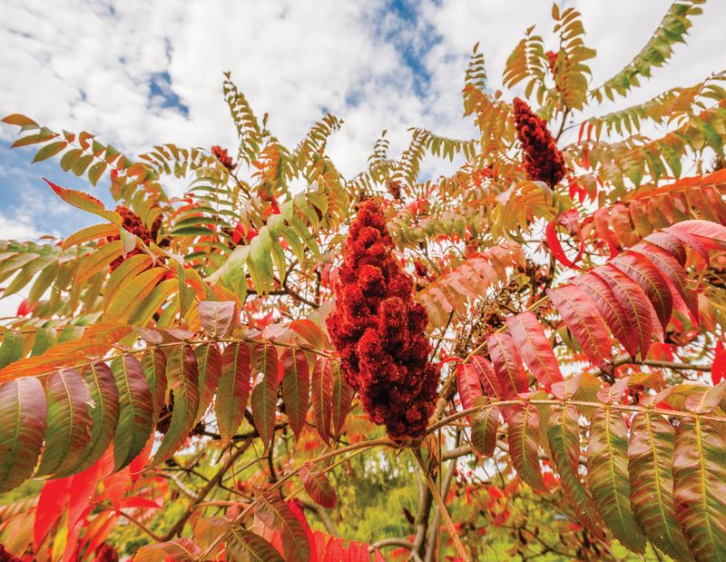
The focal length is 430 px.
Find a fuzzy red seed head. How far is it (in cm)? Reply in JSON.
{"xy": [383, 330], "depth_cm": 32.6}
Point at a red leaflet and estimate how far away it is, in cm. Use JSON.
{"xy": [265, 390], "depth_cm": 30.9}
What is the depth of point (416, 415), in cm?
33.1
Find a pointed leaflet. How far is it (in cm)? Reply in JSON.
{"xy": [613, 477], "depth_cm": 24.7}
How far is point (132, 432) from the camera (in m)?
0.250
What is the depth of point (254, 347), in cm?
32.3
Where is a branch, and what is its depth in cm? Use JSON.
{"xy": [205, 492], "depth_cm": 52.9}
